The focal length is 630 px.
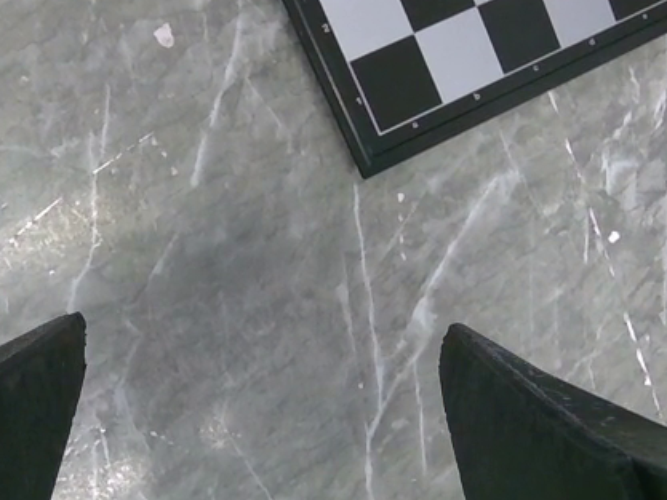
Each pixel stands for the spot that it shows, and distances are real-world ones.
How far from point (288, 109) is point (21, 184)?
0.12m

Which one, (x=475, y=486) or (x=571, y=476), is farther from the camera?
(x=475, y=486)

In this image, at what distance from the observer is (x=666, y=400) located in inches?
14.44

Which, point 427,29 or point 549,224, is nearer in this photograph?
point 427,29

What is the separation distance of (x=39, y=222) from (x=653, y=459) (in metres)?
0.25

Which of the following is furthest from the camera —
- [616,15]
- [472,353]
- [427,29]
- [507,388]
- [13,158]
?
[616,15]

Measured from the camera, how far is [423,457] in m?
0.32

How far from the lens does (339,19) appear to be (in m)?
0.28

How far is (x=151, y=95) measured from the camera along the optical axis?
10.95 inches

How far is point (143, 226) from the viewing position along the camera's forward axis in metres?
0.28

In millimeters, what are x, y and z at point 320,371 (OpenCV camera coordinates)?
(-7, 59, 304)

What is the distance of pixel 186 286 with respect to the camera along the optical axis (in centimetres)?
28.4

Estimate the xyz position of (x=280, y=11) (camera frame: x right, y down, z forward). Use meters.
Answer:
(-0.025, -0.113, 0.296)

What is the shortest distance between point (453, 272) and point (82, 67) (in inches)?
7.97

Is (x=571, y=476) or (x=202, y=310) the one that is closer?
(x=571, y=476)

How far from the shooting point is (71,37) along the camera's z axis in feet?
0.88

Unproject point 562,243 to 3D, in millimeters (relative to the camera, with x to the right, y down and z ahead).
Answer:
(122, -3, 344)

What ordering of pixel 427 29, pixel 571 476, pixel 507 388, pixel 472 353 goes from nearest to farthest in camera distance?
pixel 571 476 → pixel 507 388 → pixel 472 353 → pixel 427 29

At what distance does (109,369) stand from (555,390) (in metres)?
0.22

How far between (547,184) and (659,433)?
0.27 m

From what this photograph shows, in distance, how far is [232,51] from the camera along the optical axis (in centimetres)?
28.9

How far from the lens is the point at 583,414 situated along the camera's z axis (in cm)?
9.2

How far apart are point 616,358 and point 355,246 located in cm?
16.5
